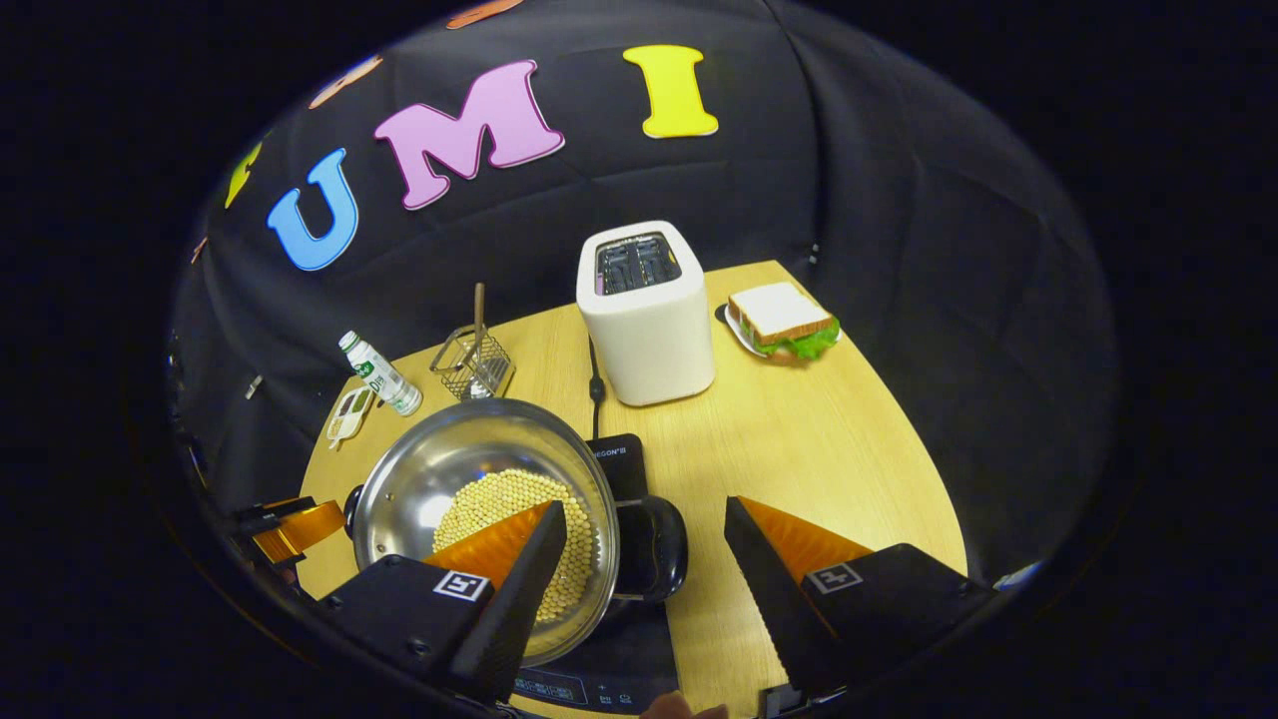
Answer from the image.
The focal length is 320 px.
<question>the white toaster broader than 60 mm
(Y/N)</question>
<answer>Y</answer>
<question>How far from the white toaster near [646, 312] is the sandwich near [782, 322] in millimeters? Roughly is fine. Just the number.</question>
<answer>188</answer>
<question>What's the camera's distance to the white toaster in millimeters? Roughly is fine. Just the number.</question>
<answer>279</answer>
